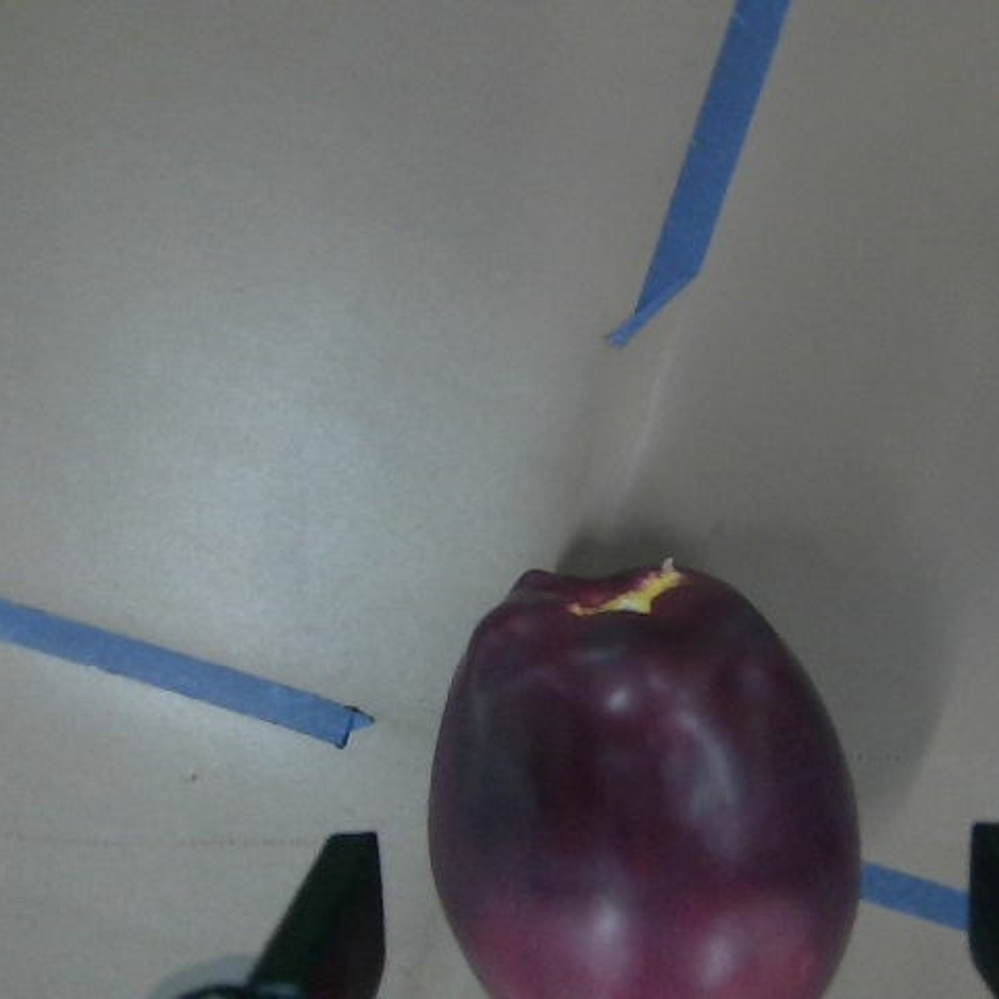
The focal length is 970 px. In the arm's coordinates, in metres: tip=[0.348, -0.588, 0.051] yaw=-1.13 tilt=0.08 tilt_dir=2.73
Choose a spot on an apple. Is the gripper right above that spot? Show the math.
Apple: at (648, 802)
Where the gripper would land: (668, 848)
Offset right in the image ≈ -0.003 m
Offset up in the image ≈ 0.010 m
Image right, in the arm's axes = (cos(yaw), sin(yaw)) = (cos(-1.13), sin(-1.13)) = (0.427, -0.904)
Image up, in the arm's axes = (-sin(yaw), cos(yaw)) = (0.904, 0.427)
Move = offset right × image right + offset up × image up = -0.003 × (0.427, -0.904) + 0.010 × (0.904, 0.427) = (0.008, 0.007) m
Target = tip + move = (0.348, -0.588) + (0.008, 0.007) = (0.356, -0.581) m
Distance to move = √(0.008² + 0.007²) = 0.011 m
Lined up (within 0.02 m)? 0.011 < 0.02, so yes
